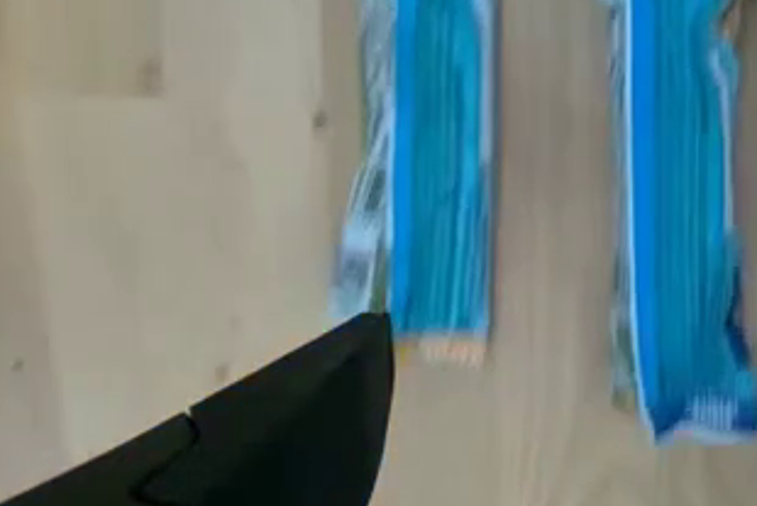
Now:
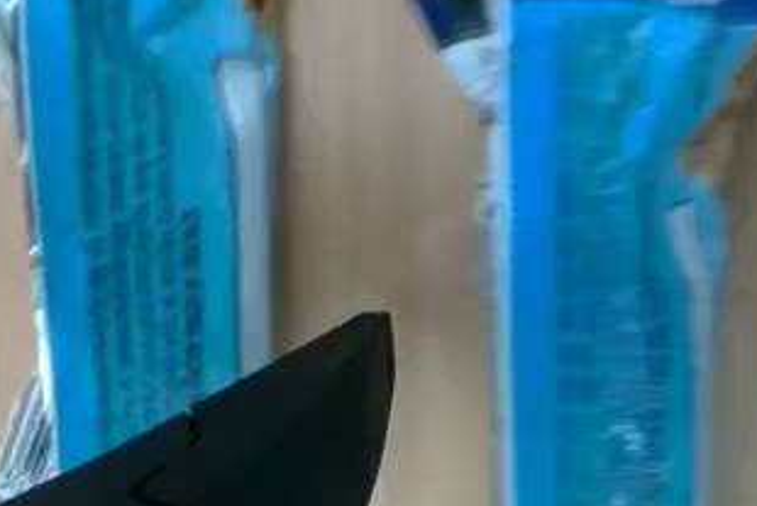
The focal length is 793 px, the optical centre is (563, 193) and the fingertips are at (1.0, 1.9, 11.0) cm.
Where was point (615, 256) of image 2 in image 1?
[683, 75]
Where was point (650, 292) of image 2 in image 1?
[700, 93]
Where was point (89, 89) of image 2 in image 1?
[418, 0]
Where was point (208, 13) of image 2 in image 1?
out of view
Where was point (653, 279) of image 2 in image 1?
[701, 86]
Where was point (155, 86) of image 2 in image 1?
[446, 0]
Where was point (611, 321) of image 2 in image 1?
[681, 108]
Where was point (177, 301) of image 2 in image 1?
[451, 115]
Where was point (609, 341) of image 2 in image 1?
[680, 118]
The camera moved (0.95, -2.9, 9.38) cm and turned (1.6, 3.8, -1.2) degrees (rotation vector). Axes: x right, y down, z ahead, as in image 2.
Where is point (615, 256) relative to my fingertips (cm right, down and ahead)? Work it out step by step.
Same point in image 1: (683, 75)
Lens distortion: small
With the camera's turn undone = (683, 75) rotated by (-1.6, -3.8, 1.2) degrees = (631, 100)
Shift in y = 100 - 256 = -156 px
Pixels from centre = 100 - 193 = -93 px
Depth = (focal length · move down - pixels from centre · move ahead) / shift = (793 · (-2.9) - (-93) · 9.38) / (-156) = (-2299.7 - (-872.34)) / (-156) = -1427.36 / (-156) = 9.1 cm
Right of the camera = (x - centre x) · depth / focal length = (615 - 563) · 9.1 / 793 = 0.6 cm
Down from the camera = (y - centre y) · depth / focal length = (256 - 193) · 9.1 / 793 = 0.7 cm
Offset = (right, down, depth) - fingertips = (0.6, 0.7, 9.1) - (1.0, 1.9, 11.0) = (-0.4, -1.2, -1.9) cm
Would closing now pinch that exact spot? maybe
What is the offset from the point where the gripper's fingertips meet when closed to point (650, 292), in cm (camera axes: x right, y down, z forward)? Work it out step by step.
Same point in image 1: (700, 93)
Lens distortion: small
With the camera's turn undone = (700, 93) rotated by (-1.6, -3.8, 1.2) degrees = (648, 119)
Shift in y = 119 - 292 = -173 px
Pixels from centre = 119 - 193 = -74 px
Depth = (focal length · move down - pixels from centre · move ahead) / shift = (793 · (-2.9) - (-74) · 9.38) / (-173) = (-2299.7 - (-694.12)) / (-173) = -1605.58 / (-173) = 9.3 cm
Right of the camera = (x - centre x) · depth / focal length = (650 - 563) · 9.3 / 793 = 1.0 cm
Down from the camera = (y - centre y) · depth / focal length = (292 - 193) · 9.3 / 793 = 1.2 cm
Offset = (right, down, depth) - fingertips = (1.0, 1.2, 9.3) - (1.0, 1.9, 11.0) = (0.0, -0.7, -1.7) cm
Would closing now pinch that exact spot? maybe
